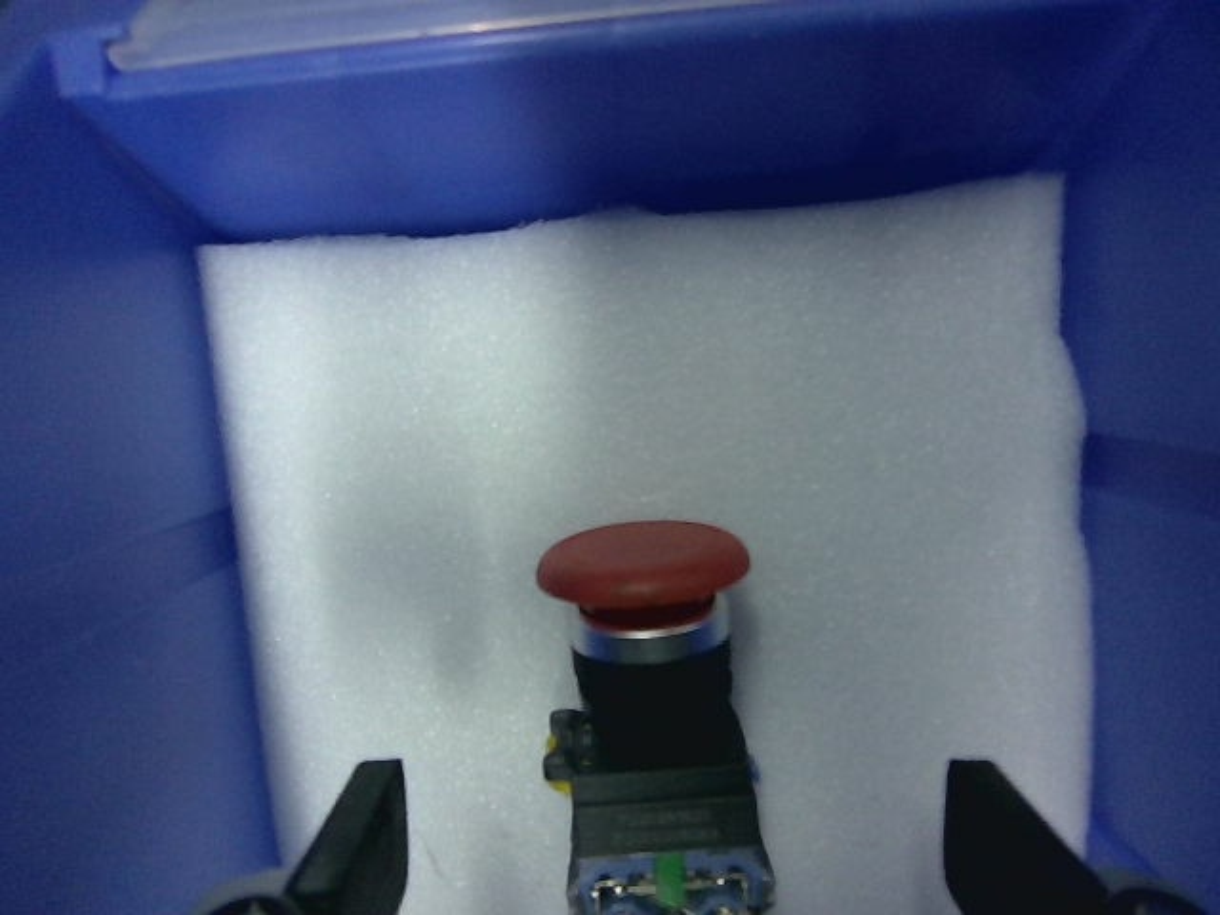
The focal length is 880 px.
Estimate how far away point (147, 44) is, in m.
0.14
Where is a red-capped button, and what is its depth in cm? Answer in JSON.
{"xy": [620, 570], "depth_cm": 15.1}
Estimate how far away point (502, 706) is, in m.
0.18
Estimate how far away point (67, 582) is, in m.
0.13
